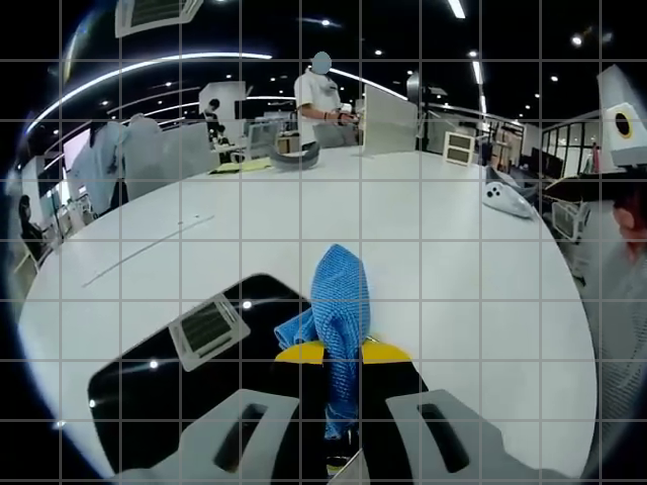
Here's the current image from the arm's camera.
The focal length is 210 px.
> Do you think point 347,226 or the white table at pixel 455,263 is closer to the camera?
the white table at pixel 455,263
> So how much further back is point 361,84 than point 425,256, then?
178 in
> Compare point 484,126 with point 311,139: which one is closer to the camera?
point 311,139
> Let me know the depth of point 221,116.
172 in
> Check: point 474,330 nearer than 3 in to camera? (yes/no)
no
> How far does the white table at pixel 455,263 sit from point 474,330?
4 in
